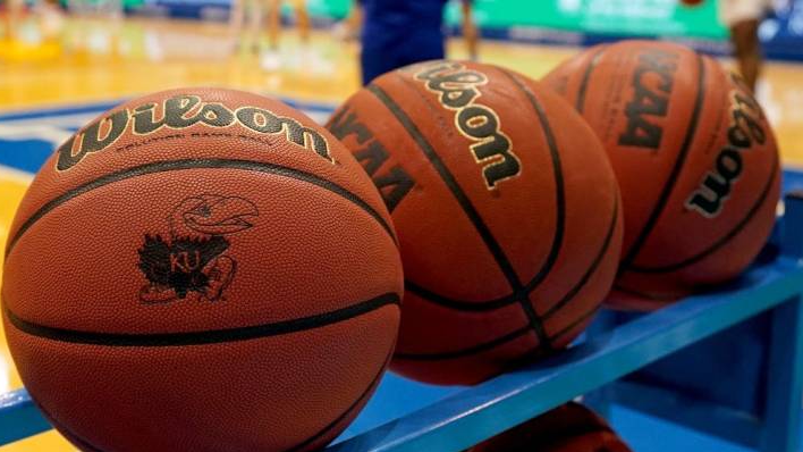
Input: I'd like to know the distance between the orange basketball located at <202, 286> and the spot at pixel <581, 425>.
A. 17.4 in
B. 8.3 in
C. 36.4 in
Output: A
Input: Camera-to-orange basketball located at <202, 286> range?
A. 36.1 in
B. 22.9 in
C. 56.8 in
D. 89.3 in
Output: A
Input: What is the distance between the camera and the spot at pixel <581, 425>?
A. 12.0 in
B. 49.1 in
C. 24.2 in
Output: B
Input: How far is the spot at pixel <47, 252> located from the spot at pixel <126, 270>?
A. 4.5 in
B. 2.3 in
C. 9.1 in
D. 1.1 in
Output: B
